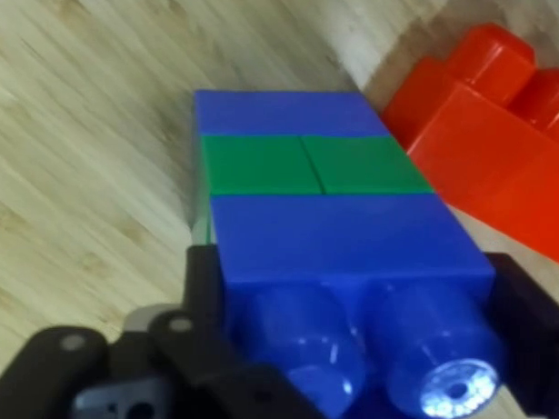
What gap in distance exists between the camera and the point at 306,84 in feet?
0.820

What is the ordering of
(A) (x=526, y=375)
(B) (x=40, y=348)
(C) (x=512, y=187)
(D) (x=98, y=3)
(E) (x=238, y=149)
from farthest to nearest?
(C) (x=512, y=187) → (D) (x=98, y=3) → (E) (x=238, y=149) → (A) (x=526, y=375) → (B) (x=40, y=348)

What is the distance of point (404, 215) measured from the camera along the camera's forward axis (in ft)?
0.570

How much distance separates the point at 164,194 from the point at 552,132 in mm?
146

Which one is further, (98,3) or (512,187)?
(512,187)

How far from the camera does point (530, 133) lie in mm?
240

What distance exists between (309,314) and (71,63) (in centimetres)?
14.1

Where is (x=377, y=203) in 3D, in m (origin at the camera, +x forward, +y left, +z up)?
(0.179, -0.026, 0.002)

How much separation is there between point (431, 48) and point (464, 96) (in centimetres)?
3.1

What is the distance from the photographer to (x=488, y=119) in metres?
0.235

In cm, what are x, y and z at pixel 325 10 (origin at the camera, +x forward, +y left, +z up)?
(23.6, -1.6, 7.0)

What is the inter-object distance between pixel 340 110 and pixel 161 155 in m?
0.072

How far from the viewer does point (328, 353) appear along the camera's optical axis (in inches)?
5.48

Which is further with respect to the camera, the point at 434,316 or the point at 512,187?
the point at 512,187

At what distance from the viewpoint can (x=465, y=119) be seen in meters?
0.233

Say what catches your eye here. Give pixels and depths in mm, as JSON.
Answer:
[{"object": "green brick", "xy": [317, 164], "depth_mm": 197}, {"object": "red brick", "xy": [534, 183], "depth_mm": 251}, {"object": "blue block", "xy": [334, 238], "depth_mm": 163}]

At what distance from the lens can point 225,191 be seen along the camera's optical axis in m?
0.180

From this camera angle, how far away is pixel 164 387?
0.114 meters
